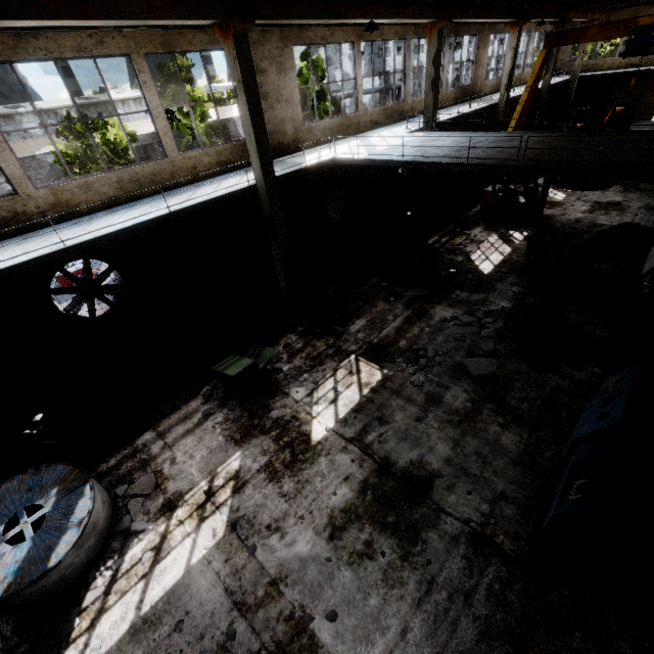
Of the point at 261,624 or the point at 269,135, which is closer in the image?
the point at 261,624

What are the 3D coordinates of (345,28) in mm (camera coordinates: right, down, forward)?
(792, -12518, 13695)

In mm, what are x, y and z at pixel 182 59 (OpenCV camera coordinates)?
(-10274, -18987, 23234)

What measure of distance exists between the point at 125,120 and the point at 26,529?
91839mm

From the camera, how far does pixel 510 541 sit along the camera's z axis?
541 centimetres

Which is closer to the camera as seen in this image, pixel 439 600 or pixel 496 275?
pixel 439 600

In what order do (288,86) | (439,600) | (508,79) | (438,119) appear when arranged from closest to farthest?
1. (439,600)
2. (288,86)
3. (438,119)
4. (508,79)

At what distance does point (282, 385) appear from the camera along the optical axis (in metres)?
8.80

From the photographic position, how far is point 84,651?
492cm

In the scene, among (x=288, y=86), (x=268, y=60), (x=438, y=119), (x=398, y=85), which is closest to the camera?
(x=268, y=60)

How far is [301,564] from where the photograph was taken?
548 cm

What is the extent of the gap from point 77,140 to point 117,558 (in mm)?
24973

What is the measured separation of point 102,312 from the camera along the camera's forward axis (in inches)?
433

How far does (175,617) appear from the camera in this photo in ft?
16.8

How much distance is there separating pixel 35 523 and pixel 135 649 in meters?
3.04

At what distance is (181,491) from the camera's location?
677cm

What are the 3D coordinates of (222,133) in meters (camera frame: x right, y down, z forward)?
(-3.72, -6.88, 11.62)

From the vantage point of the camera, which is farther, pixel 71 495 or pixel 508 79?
pixel 508 79

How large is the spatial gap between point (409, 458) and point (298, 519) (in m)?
2.48

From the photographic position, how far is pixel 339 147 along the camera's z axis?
13875mm

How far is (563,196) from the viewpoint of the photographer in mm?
17422

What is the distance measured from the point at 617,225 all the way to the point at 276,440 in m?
16.7

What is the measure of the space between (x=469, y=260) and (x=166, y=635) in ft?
44.9
